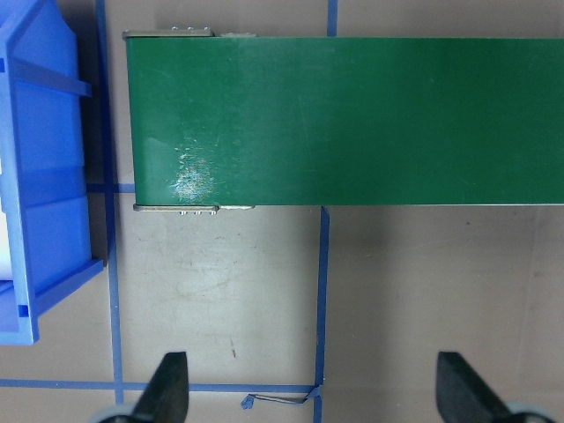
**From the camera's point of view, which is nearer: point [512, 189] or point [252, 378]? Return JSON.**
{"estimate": "point [512, 189]"}

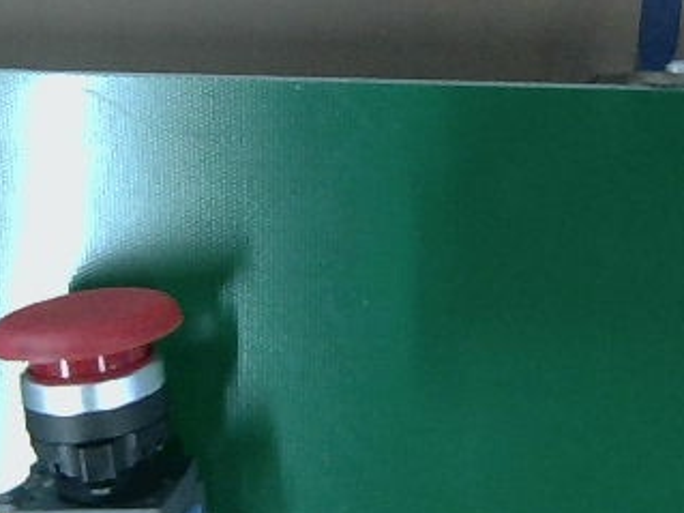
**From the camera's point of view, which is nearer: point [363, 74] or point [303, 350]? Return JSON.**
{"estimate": "point [303, 350]"}

